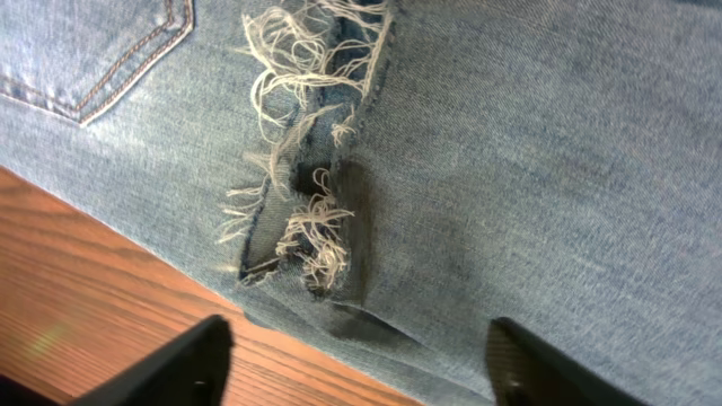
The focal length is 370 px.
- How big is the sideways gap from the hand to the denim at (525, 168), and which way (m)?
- 0.069 m right
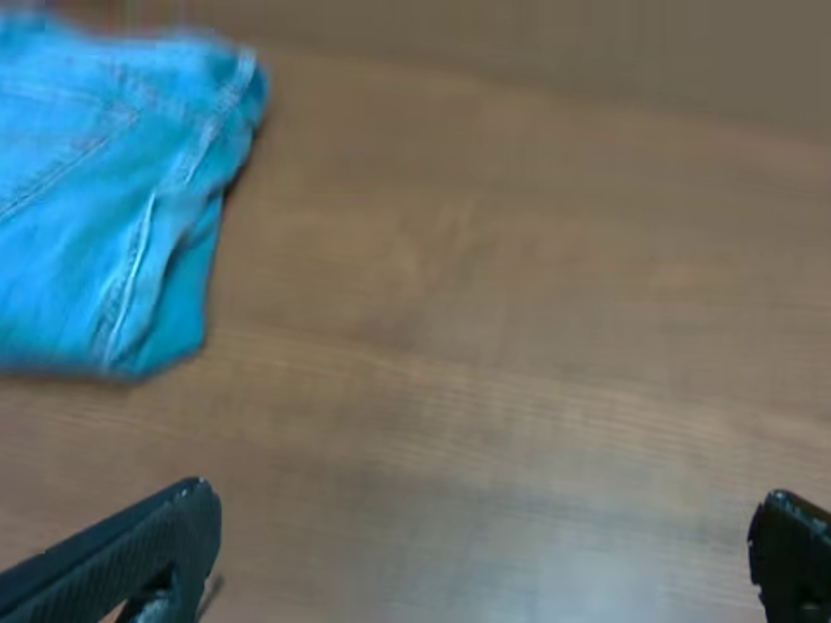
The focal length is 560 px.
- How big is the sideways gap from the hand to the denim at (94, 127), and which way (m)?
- 0.235 m left
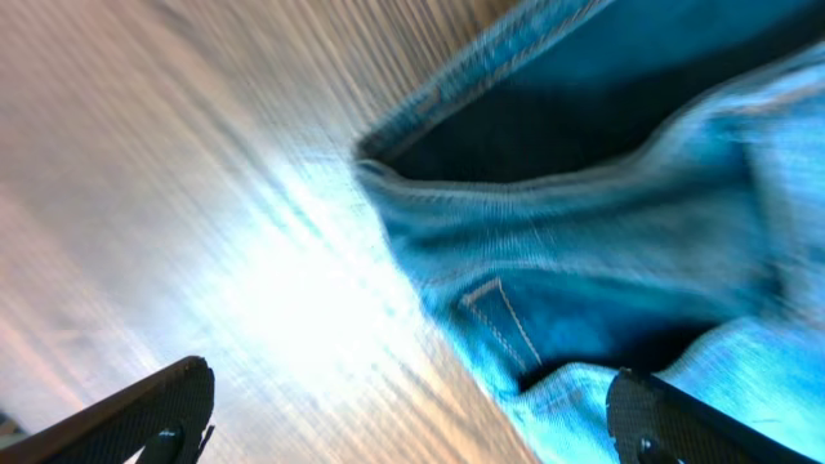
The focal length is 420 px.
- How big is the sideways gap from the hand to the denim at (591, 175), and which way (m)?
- 0.051 m right
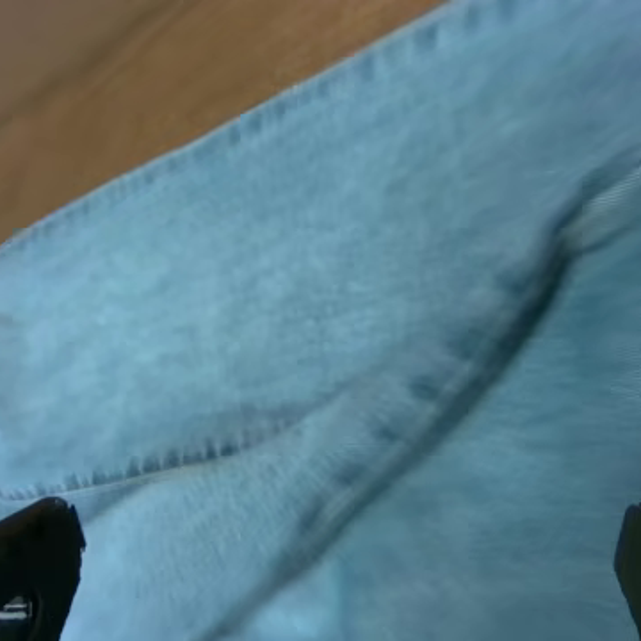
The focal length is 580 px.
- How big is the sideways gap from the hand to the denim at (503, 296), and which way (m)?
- 0.045 m right
